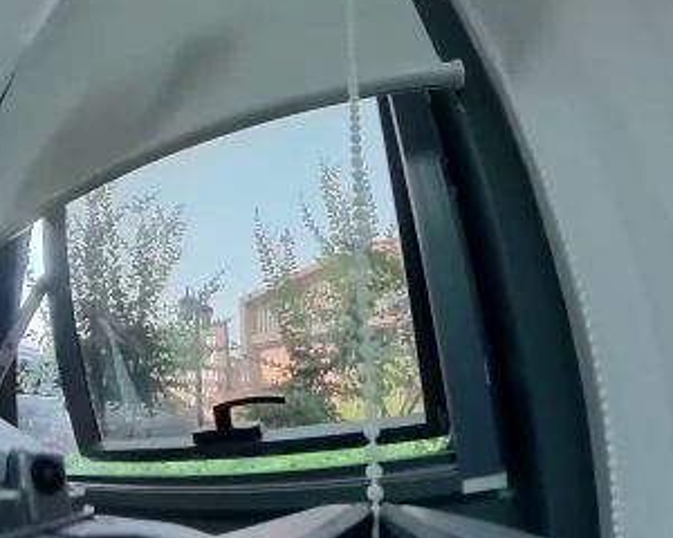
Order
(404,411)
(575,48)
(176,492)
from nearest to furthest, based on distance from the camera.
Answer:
1. (575,48)
2. (176,492)
3. (404,411)

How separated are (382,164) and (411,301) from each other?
0.197 m

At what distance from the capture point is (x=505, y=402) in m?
0.204

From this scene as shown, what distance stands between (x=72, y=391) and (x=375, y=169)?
0.660 meters

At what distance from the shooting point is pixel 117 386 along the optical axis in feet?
1.774

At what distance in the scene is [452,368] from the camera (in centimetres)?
22.1

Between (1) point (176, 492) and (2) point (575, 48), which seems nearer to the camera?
(2) point (575, 48)

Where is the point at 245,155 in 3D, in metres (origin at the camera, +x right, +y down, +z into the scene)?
(-0.145, -0.182, 0.542)

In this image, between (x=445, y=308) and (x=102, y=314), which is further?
(x=102, y=314)

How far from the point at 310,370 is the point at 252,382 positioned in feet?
0.311

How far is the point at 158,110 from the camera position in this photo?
1.144 ft

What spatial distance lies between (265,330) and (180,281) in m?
0.169

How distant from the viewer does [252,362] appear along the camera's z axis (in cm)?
49.0

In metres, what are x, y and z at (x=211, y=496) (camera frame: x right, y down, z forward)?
(-0.103, 0.172, 0.221)

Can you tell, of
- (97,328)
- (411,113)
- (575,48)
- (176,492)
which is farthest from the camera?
(97,328)

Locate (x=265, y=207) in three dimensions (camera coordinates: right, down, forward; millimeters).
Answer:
(-107, -94, 520)

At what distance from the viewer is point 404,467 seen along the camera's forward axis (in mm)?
219

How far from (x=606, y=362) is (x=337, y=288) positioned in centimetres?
36.6

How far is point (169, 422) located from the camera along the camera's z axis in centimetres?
51.0

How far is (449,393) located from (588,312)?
0.353ft

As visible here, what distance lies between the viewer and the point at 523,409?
0.181 metres

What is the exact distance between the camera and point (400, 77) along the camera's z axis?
0.934ft

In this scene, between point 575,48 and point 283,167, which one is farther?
point 283,167
